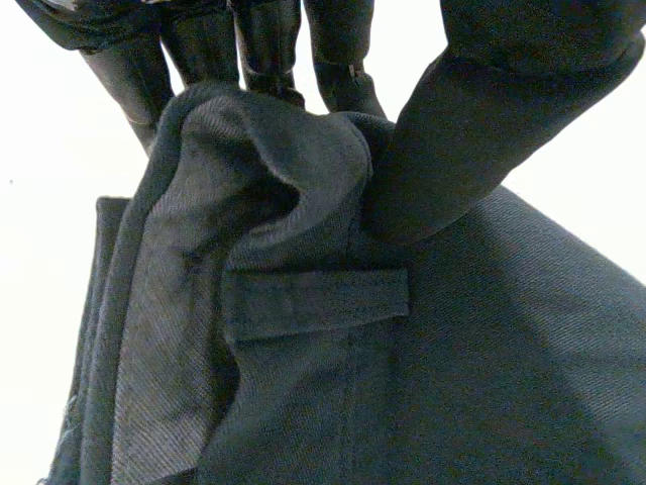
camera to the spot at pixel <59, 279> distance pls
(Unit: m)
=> About 0.587m from the camera.
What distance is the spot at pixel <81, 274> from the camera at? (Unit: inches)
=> Roughly 23.5in from the viewpoint.
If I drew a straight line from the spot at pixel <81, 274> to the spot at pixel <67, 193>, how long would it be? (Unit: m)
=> Estimated: 0.132m.
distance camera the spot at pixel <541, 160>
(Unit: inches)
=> Approximately 32.3in.
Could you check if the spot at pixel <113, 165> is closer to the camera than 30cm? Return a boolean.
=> False
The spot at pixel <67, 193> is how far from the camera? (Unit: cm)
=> I'd say 61.8cm.
